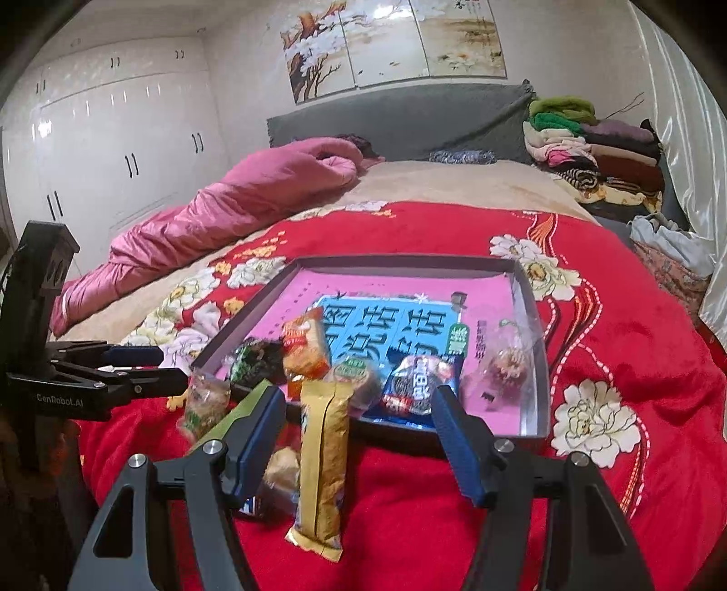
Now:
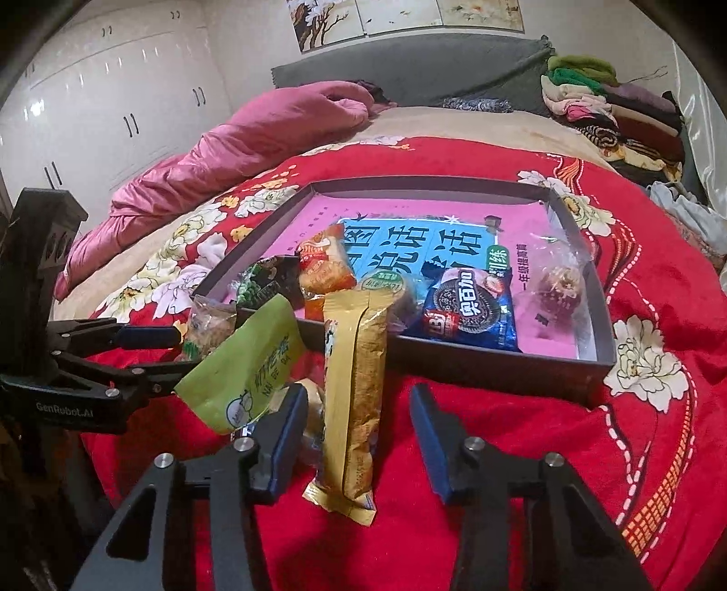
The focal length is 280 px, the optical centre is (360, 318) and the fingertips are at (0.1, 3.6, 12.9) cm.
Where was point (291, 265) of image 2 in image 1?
[276, 348]
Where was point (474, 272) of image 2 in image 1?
[429, 359]
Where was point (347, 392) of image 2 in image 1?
[317, 461]
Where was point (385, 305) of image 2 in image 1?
[347, 396]
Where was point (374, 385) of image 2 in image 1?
[338, 456]
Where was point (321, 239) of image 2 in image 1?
[302, 322]
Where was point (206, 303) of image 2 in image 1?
[203, 376]
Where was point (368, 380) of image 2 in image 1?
[333, 452]
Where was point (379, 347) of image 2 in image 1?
[342, 427]
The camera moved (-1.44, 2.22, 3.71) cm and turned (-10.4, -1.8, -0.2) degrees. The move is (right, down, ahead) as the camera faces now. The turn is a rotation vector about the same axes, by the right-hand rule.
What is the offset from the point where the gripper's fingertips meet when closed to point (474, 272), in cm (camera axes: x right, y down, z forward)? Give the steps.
Same point in image 1: (429, 359)
Lens distortion: too large to triangulate
Depth ≈ 16.0 cm
Right of the camera ≈ 7.0 cm
Down from the camera ≈ -2.8 cm
Offset = (right, down, depth) - fingertips = (7.0, -2.8, 16.0) - (0.1, 3.6, 12.9) = (6.9, -6.4, 3.1) cm
Between the fingers? no
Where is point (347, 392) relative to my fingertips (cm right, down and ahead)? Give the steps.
Same point in image 1: (317, 461)
Lens distortion: too large to triangulate
Depth ≈ 11.9 cm
Right of the camera = (x - centre x) × depth / focal length = (347 - 360) × 11.9 / 280 = -0.6 cm
Down from the camera = (y - centre y) × depth / focal length = (392 - 318) × 11.9 / 280 = 3.1 cm
Offset = (right, down, depth) - fingertips = (-0.6, 3.1, 11.9) - (0.1, 3.6, 12.9) = (-0.7, -0.5, -1.0) cm
Between the fingers? yes
